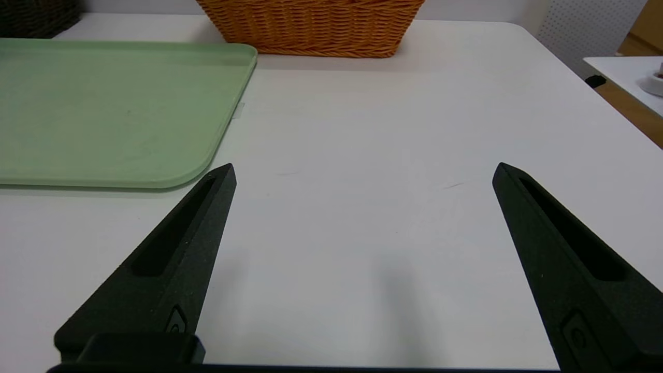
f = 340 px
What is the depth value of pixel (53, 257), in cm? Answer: It's 20.2 cm away.
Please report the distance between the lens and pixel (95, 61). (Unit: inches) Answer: 15.8 in, roughly.
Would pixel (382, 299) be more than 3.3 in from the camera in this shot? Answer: yes
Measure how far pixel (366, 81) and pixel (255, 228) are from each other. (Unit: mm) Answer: 249 mm
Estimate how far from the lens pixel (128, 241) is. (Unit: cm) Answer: It's about 21.2 cm away.
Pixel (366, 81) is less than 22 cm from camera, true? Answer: no
